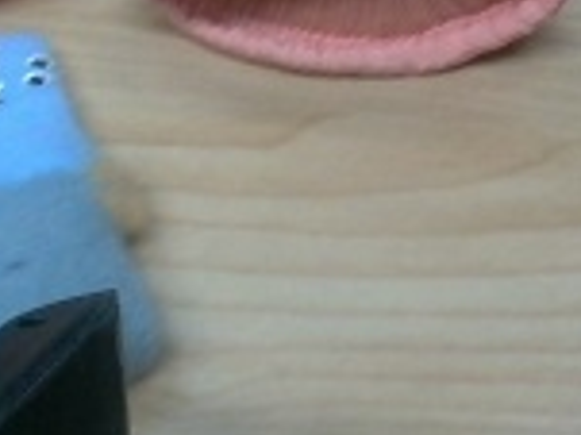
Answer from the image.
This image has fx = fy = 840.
Prompt: How far off is the point at (82, 86) from whoever took this picture?
A. 197 mm B. 413 mm C. 866 mm
Response: A

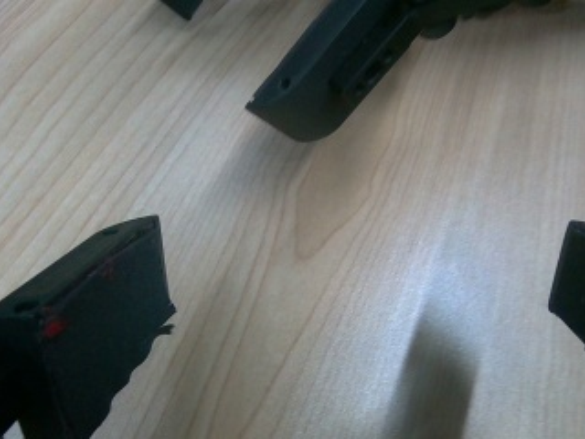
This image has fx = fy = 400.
Prompt: How far off is the point at (222, 136) from whoever took this picture?
A. 250 mm B. 81 mm C. 142 mm D. 440 mm
Response: C

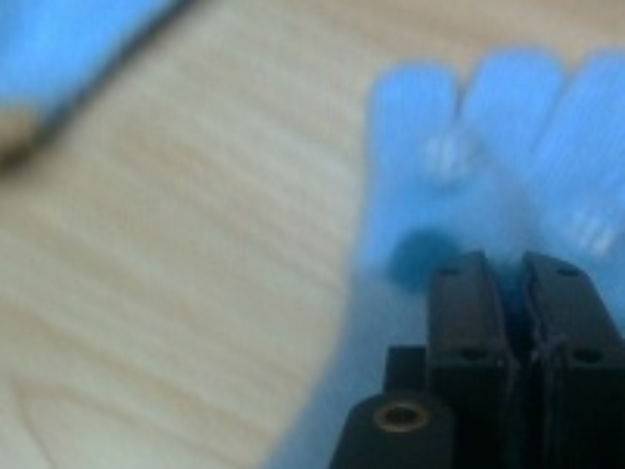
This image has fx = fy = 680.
Prompt: How far off is the point at (216, 355) from whoever took this picture?
A. 581 mm B. 1249 mm C. 126 mm D. 271 mm
Response: C

